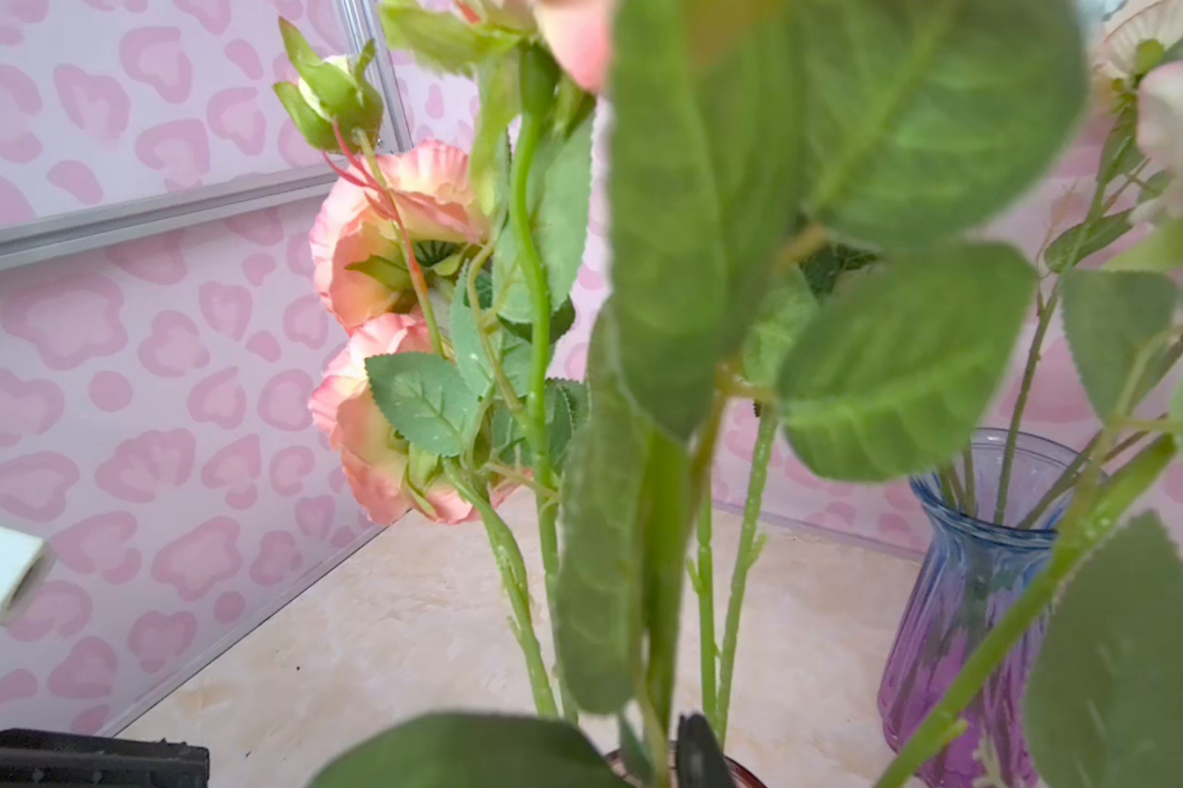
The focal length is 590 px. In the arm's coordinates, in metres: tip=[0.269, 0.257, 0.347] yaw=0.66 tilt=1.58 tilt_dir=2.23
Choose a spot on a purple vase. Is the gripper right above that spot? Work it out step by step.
Purple vase: at (982, 562)
Going straight down, the gripper lands at: (615, 751)
Gap right in the image ≈ 0.186 m
Gap up in the image ≈ 0.199 m
Image right, in the arm's axes = (cos(yaw), sin(yaw)) = (cos(0.66), sin(0.66)) = (0.790, 0.613)
Image up, in the arm's axes = (-sin(yaw), cos(yaw)) = (-0.613, 0.790)
Move = gap right × image right + gap up × image up = 0.186 × (0.790, 0.613) + 0.199 × (-0.613, 0.790) = (0.025, 0.271) m
Goal = tip + move = (0.269, 0.257) + (0.025, 0.271) = (0.294, 0.528) m
Length of the move = √(0.025² + 0.271²) = 0.272 m
Lined up (within 0.02 m)? 0.272 ≥ 0.02, so no
